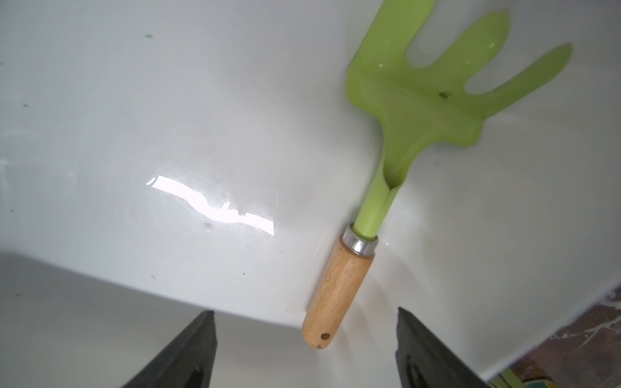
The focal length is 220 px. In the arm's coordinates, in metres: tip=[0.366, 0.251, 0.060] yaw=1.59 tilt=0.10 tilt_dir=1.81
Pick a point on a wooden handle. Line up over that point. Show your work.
Wooden handle: pixel (346, 271)
Going straight down, the gripper lands at: (297, 246)
Gap right in the image ≈ 0.026 m
Gap up in the image ≈ -0.003 m
Image right, in the arm's axes = (cos(yaw), sin(yaw)) = (cos(1.59), sin(1.59)) = (-0.019, 1.000)
Image up, in the arm's axes = (-sin(yaw), cos(yaw)) = (-1.000, -0.019)
Move = gap right × image right + gap up × image up = 0.026 × (-0.019, 1.000) + (-0.003) × (-1.000, -0.019) = (0.003, 0.026) m
New position = tip + move = (0.366, 0.251) + (0.003, 0.026) = (0.369, 0.277) m
Length of the move = √(0.003² + 0.026²) = 0.026 m
Lined up already (within 0.02 m)? 0.026 ≥ 0.02, so no
